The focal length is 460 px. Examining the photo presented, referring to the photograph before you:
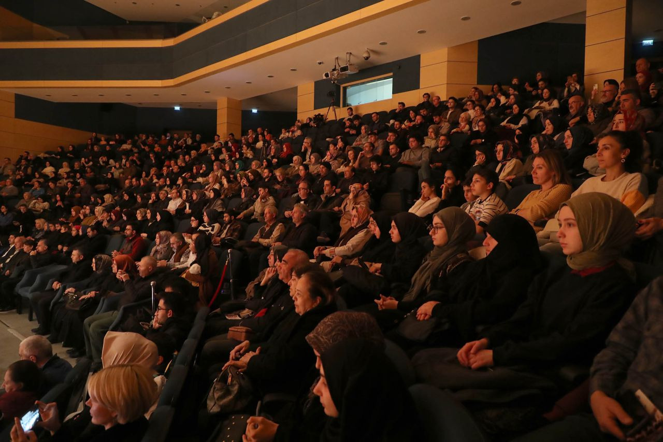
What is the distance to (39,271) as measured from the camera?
245 inches

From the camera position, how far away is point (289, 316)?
7.33 feet

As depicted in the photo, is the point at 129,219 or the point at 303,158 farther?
the point at 303,158

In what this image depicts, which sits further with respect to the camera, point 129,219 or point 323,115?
point 323,115

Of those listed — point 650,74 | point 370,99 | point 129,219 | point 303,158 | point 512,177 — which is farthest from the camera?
point 370,99

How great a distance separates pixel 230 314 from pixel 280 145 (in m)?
6.80

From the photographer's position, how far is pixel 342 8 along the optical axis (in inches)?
307

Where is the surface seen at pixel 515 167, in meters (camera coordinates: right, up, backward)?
(1.71, 0.50, -4.32)

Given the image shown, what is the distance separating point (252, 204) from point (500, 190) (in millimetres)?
3914

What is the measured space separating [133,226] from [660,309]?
254 inches

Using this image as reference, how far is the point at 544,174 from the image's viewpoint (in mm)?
2902

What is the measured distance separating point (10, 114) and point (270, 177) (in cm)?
983

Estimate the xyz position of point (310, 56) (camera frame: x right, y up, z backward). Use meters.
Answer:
(-0.45, 3.42, -9.66)

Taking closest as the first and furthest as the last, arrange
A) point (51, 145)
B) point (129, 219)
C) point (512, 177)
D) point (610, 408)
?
point (610, 408) → point (512, 177) → point (129, 219) → point (51, 145)

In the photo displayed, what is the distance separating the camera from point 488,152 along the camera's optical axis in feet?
16.5

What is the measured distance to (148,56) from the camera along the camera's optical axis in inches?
472

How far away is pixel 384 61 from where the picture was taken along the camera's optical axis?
10.2m

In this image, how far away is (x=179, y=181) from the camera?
9.81 m

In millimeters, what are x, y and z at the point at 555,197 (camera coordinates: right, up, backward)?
(1368, 146, -2838)

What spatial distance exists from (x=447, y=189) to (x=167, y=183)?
301 inches

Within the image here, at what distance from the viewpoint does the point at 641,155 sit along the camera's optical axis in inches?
100

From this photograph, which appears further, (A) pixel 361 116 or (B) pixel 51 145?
(B) pixel 51 145

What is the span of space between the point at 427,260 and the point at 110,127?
52.7 ft
